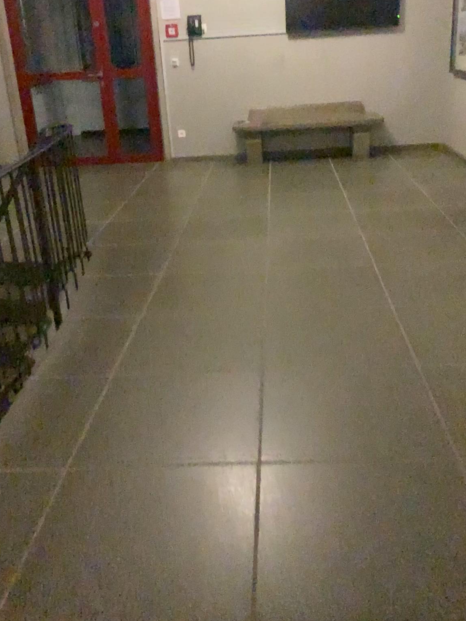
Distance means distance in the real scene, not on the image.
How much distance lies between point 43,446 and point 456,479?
4.87ft

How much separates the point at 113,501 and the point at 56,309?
57.4 inches

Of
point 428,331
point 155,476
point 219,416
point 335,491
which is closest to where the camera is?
point 335,491

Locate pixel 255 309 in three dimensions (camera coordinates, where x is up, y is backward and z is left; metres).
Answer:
(0.00, -3.51, -0.13)

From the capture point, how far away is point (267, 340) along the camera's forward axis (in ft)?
10.4

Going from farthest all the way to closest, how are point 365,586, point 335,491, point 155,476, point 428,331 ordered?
point 428,331, point 155,476, point 335,491, point 365,586

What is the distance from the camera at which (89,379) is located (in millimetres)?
2922

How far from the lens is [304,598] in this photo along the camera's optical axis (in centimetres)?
174

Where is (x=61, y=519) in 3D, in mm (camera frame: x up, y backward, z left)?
(-662, -2099, 542)

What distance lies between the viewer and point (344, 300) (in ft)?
11.7

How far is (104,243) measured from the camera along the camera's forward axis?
4.73 meters

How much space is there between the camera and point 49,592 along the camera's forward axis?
6.01 ft

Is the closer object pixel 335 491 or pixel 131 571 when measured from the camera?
pixel 131 571

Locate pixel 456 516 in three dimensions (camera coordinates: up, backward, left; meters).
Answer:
(-0.62, -1.98, -0.68)

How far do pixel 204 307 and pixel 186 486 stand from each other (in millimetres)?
1512

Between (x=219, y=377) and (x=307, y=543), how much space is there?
3.48 feet

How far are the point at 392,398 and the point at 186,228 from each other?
2724 millimetres

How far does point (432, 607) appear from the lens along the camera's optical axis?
5.54 ft

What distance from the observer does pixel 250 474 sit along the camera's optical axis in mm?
2231

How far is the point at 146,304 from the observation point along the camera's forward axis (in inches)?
145

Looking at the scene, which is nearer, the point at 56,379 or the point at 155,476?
the point at 155,476

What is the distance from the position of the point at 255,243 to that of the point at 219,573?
2968 mm
